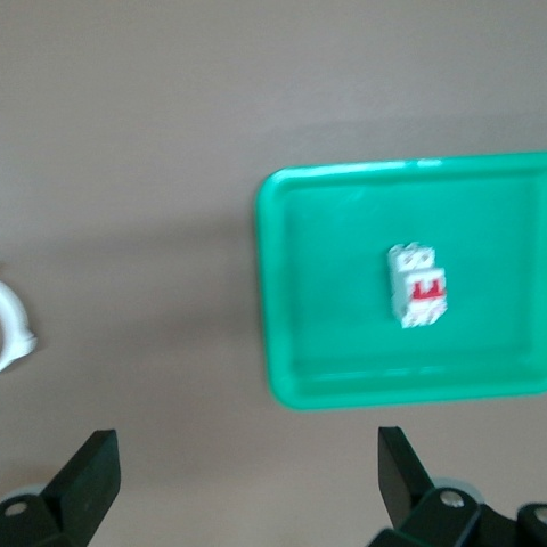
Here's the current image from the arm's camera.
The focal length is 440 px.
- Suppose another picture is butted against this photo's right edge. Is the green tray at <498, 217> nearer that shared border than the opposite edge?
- yes
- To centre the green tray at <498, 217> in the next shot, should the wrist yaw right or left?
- right
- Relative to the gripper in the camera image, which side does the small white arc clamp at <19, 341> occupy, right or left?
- left
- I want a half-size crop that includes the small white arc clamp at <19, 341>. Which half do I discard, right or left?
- right
